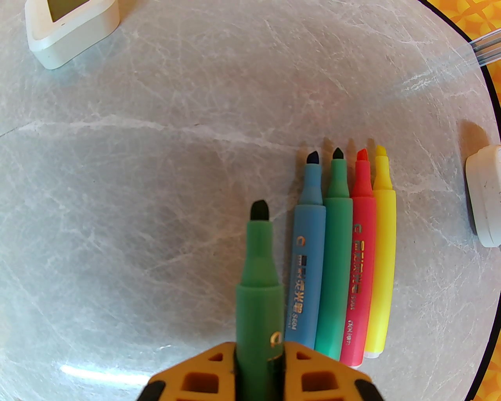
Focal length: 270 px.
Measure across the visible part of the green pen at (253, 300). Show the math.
True size ≈ 1.4 cm
Endpoints: (236, 300), (284, 300)
Size in pixels = 284 - 236 = 48 px
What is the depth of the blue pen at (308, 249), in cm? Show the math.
True size ≈ 1.4 cm
Endpoints: (292, 248), (323, 250)
Size in pixels = sqrt((323 - 292)^2 + (250 - 248)^2) = 31 px
Distance = focal length * true size / size in pixels = 270 * 1.4 / 31 = 12.2 cm
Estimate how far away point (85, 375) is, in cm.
9.6
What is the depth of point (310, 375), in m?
0.067
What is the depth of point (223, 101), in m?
0.117
